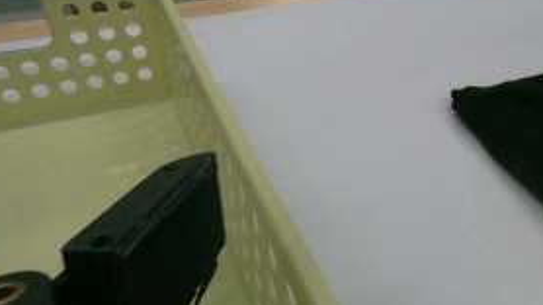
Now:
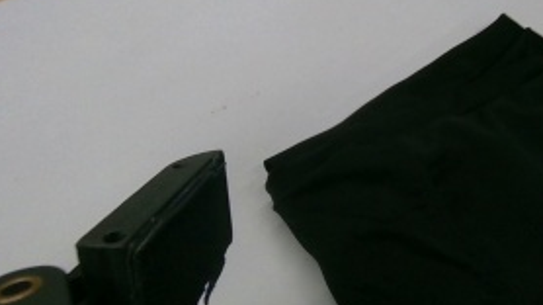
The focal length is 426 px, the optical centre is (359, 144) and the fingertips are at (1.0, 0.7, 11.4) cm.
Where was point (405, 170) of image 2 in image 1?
[537, 103]
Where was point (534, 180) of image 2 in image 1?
out of view
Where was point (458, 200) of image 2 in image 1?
out of view
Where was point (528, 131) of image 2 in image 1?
out of view
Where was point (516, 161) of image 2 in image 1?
out of view
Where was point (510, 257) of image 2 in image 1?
out of view
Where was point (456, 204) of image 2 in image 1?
out of view
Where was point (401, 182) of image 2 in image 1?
[534, 109]
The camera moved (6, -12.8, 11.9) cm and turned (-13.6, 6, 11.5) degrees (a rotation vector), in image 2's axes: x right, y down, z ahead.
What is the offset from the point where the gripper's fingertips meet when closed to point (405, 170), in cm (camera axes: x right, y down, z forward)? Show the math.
In image 1: (537, 103)
Lens distortion: small
Without the rotation = (537, 103) rotated by (13.6, -6, -11.5) degrees = (474, -31)
Parallax in y = -31 - 170 = -201 px
Pixels from centre = -31 - 144 = -175 px
Depth = (focal length * move down - pixels from centre * move ahead) / parallax = (426 * (-12.8) - (-175) * 11.9) / (-201) = (-5452.8 - (-2082.5)) / (-201) = -3370.3 / (-201) = 16.8 cm
Right of the camera = (x - centre x) * depth / focal length = (405 - 359) * 16.8 / 426 = 1.8 cm
Down from the camera = (y - centre y) * depth / focal length = (170 - 144) * 16.8 / 426 = 1.0 cm
From the fingertips = (right, down, depth) - fingertips = (1.8, 1.0, 16.8) - (1.0, 0.7, 11.4) = (0.8, 0.3, 5.4) cm
Between the fingers? no
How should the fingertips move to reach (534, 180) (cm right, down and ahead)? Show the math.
In image 1: out of view, so can't triangulate
Depth ~ 17.0 cm
Right of the camera = (x - centre x) * depth / focal length = (534 - 359) * 17.0 / 426 = 7.0 cm
Down from the camera = (y - centre y) * depth / focal length = (180 - 144) * 17.0 / 426 = 1.4 cm
From the fingertips = (right, down, depth) - fingertips = (7.0, 1.4, 17.0) - (1.0, 0.7, 11.4) = (6.0, 0.7, 5.6) cm
Between the fingers? no
